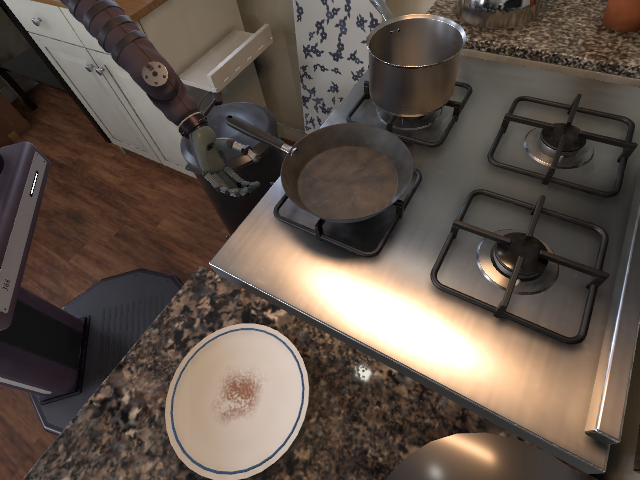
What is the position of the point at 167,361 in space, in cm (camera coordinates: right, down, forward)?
(-22.1, 17.6, 53.0)

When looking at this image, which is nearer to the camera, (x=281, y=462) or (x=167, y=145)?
(x=281, y=462)

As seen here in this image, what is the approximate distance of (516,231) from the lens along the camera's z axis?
60.0cm

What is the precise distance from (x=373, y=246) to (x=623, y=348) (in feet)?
1.164

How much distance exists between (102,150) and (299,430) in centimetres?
240.5

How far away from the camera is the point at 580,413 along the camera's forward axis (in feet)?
1.485

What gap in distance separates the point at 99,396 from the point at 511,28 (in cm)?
112.3

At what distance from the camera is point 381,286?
57.9 cm

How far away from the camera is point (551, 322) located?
0.517 metres

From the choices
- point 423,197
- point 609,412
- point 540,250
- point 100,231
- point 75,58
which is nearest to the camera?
point 609,412

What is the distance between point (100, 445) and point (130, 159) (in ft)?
6.781

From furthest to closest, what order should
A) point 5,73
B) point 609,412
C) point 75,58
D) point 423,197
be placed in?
point 5,73, point 75,58, point 423,197, point 609,412

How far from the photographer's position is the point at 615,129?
0.700 meters

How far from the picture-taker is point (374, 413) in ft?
1.510

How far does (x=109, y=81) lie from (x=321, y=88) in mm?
914

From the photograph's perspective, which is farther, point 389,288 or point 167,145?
point 167,145

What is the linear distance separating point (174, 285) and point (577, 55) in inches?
54.06

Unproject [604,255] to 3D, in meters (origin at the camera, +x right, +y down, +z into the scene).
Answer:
(0.423, 0.023, 0.545)

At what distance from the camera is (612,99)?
74.5cm

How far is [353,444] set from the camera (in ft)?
1.458

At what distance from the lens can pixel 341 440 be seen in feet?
1.471

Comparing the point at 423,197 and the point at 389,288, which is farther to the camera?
the point at 423,197

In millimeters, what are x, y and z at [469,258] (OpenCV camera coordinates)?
(240, 30, 587)
